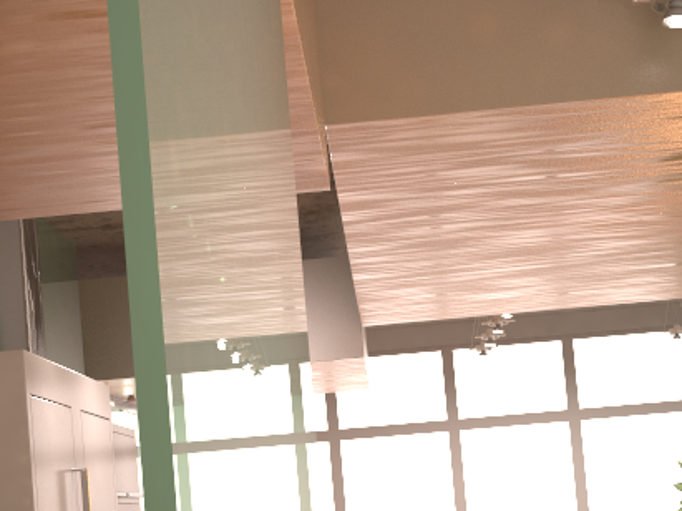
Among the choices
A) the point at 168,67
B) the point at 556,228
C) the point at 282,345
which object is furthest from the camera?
the point at 556,228

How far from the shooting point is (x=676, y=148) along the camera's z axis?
4536 mm

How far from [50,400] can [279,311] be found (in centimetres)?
284

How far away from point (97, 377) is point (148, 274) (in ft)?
24.9

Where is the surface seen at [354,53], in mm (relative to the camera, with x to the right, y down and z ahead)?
(35, -527, 3949)

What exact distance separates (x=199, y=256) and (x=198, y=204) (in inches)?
1.3

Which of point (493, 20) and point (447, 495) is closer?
point (493, 20)

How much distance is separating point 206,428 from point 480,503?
38.5ft

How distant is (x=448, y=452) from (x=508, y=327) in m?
1.17

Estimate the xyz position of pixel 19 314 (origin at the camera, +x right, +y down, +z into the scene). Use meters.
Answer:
(-1.26, 0.23, 5.74)

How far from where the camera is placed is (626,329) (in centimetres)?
1246

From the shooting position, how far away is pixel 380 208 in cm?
503

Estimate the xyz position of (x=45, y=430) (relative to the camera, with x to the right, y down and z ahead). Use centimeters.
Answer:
(-83, 49, 405)

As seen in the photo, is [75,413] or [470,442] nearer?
[75,413]

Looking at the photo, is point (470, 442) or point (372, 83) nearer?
point (372, 83)

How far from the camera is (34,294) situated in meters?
5.87

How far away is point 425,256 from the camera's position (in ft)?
19.8

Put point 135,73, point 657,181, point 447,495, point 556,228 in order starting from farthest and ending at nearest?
point 447,495 > point 556,228 > point 657,181 > point 135,73

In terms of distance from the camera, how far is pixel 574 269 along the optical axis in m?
6.74

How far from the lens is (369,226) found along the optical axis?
5.33m

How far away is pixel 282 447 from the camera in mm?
1314

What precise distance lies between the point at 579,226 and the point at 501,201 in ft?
2.29

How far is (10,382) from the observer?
12.7 ft
